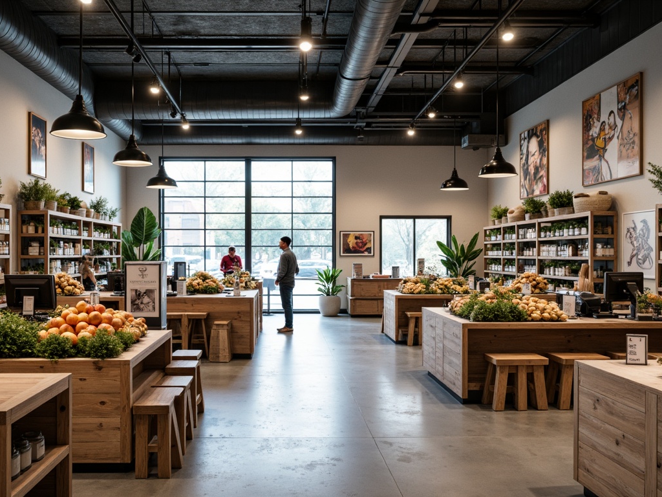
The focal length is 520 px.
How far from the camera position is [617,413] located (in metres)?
2.97

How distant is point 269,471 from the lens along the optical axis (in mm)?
3527

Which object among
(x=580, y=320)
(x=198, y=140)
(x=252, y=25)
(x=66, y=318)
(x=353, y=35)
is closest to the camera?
(x=66, y=318)

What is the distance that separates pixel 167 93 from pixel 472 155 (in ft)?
26.3

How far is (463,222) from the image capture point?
13474mm

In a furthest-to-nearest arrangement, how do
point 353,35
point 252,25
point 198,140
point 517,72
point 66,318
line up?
point 198,140
point 517,72
point 252,25
point 353,35
point 66,318

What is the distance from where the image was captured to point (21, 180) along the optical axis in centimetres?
739

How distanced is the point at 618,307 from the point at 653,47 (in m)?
3.68

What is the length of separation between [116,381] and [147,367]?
3.76 feet

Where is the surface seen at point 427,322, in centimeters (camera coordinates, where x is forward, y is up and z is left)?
(668, -93, -120)

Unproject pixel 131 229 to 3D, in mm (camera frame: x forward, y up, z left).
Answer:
(11324, 424, 4438)

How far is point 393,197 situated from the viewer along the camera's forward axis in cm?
1334

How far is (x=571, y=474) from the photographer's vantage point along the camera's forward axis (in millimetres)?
3620

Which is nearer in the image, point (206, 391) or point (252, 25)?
point (206, 391)

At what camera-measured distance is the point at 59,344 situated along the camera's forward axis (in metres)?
3.27

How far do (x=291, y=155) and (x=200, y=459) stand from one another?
10.1 m

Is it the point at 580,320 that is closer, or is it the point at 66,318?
the point at 66,318

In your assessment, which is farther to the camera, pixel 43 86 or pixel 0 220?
pixel 43 86

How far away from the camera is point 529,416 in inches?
197

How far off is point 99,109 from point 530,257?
8820 millimetres

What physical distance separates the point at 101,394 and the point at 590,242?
23.7 ft

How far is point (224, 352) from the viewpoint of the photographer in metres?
7.15

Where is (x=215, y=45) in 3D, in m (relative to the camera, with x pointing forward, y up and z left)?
(7.86, 3.09, 1.77)
